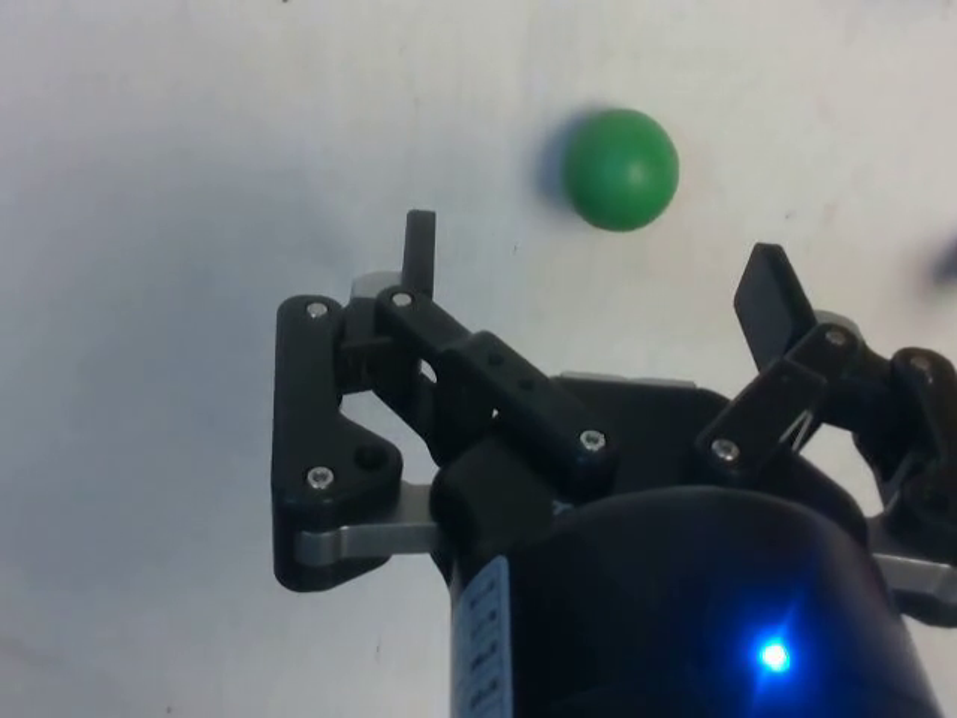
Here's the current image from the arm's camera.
The breadth of the ball is about 4.1 cm.
